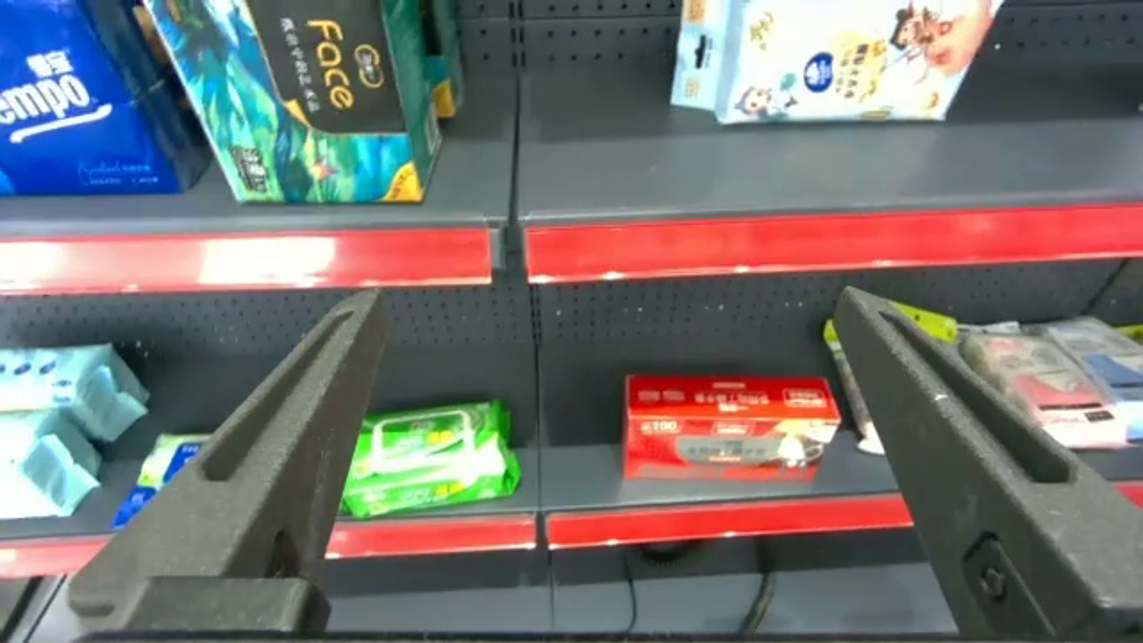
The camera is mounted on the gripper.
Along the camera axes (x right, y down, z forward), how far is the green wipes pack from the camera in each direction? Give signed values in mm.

(-155, 153, 684)

